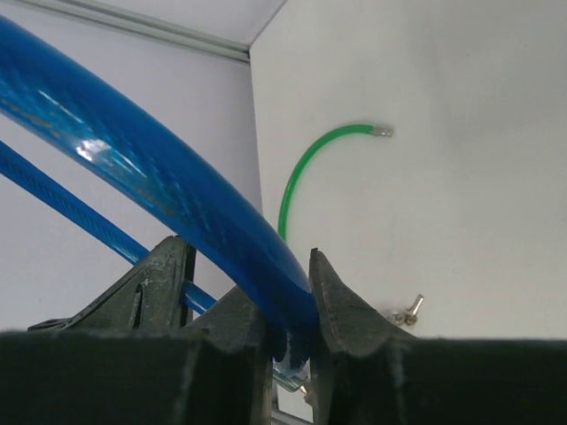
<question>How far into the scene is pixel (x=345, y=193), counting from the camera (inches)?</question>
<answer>20.6 in</answer>
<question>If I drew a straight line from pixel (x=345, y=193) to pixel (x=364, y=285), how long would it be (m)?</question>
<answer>0.127 m</answer>
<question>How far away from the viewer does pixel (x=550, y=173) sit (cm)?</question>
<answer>30.2 cm</answer>
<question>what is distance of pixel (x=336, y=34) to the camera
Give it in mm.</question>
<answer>557 mm</answer>
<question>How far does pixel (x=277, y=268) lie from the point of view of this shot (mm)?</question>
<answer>81 mm</answer>
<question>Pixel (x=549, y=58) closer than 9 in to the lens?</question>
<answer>no</answer>
